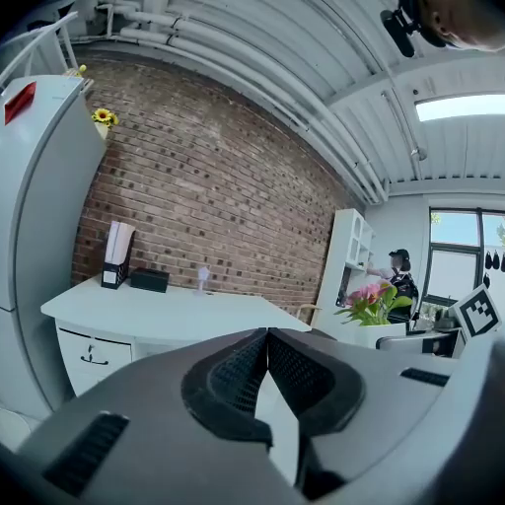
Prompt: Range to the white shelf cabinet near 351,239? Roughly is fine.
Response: 1578 millimetres

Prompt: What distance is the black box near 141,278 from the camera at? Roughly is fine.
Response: 670 millimetres

